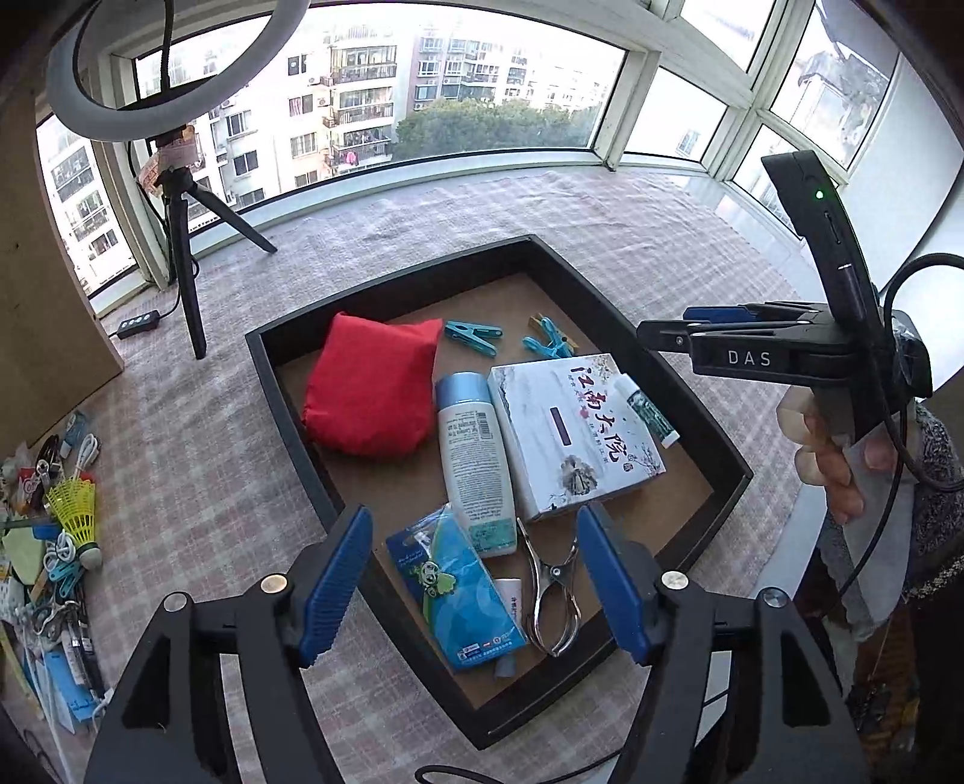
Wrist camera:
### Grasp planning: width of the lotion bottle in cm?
4.7 centimeters

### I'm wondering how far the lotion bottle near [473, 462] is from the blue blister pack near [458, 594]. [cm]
9.3 centimeters

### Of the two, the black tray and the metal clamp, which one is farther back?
The black tray

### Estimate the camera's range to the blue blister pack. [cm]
22.2 centimeters

